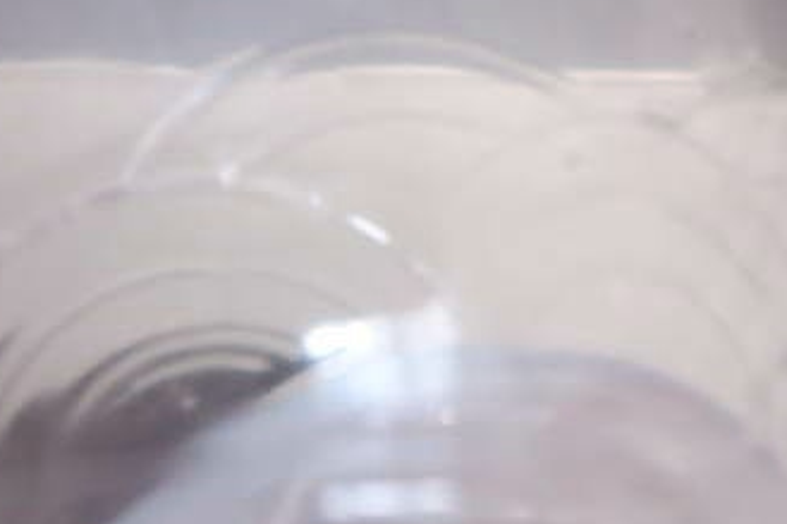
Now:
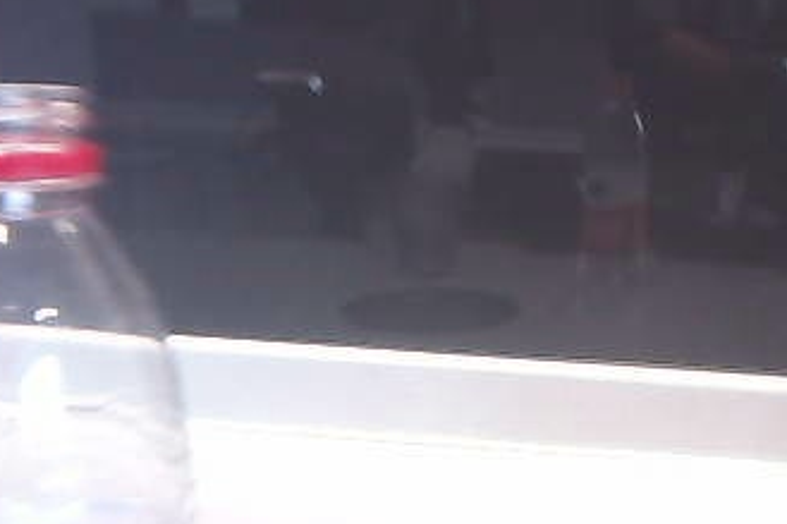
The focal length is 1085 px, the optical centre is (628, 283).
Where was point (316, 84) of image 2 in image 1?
out of view
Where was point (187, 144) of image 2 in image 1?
out of view
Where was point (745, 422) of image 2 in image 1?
out of view
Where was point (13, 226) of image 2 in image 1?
out of view
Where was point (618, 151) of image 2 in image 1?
out of view
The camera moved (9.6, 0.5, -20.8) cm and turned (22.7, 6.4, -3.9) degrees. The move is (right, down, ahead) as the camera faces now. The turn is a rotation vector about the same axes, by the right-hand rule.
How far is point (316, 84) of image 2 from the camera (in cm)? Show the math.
Same point in image 1: out of view, so can't triangulate
Depth by eye ≈ 66.8 cm
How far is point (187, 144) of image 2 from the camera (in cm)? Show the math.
Same point in image 1: out of view, so can't triangulate
Depth by eye ≈ 68.0 cm
